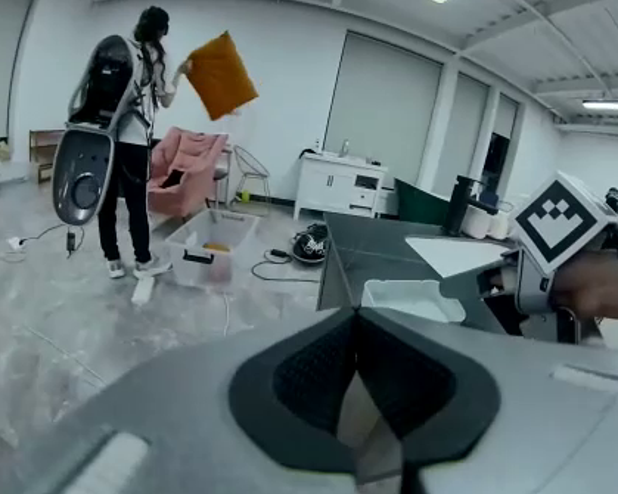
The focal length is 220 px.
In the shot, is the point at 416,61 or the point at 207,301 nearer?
the point at 207,301

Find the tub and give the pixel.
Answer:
(401,300)

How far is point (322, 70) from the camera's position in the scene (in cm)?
233.9

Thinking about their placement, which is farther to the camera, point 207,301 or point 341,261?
point 207,301

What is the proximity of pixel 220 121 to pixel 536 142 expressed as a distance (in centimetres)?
552.4

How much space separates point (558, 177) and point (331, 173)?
8.093 feet

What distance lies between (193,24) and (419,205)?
3.894m

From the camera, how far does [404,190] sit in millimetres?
2635

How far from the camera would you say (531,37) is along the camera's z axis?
40.58 inches

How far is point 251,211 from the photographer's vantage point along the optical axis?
2699 mm

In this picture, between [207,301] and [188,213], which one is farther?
[188,213]

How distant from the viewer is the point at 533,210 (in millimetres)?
126

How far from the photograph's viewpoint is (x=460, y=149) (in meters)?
2.914

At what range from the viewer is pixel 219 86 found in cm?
125.5

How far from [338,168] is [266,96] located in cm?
137.1

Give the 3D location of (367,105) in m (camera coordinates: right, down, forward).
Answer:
(0.776, -1.973, 2.618)

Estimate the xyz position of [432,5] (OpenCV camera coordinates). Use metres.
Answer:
(1.329, -2.790, 1.370)

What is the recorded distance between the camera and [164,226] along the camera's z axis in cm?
195.3
